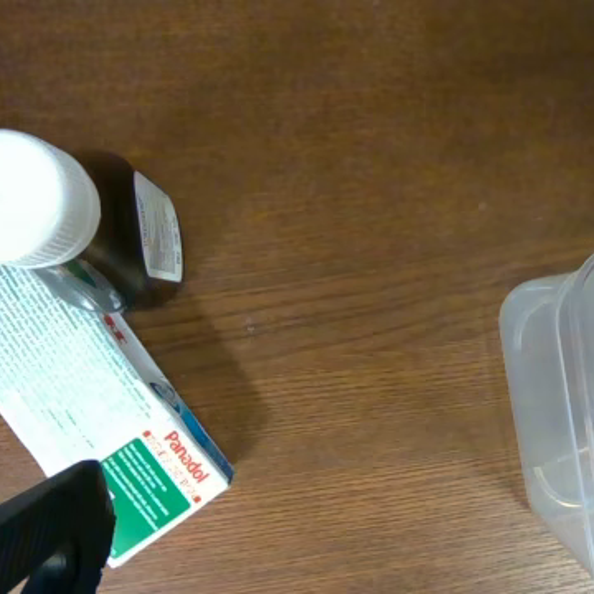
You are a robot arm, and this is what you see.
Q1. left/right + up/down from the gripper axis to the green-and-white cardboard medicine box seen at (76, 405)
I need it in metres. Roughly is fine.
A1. 0.11m to the left, then 0.05m down.

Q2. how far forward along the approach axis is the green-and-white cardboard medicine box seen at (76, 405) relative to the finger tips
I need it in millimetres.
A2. 85mm.

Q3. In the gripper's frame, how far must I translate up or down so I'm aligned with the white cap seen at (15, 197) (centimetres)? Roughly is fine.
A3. 4cm up.

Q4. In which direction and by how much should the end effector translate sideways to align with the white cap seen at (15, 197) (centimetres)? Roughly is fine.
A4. 8cm to the left.

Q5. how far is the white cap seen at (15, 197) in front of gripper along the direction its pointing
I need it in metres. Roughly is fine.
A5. 0.04m.

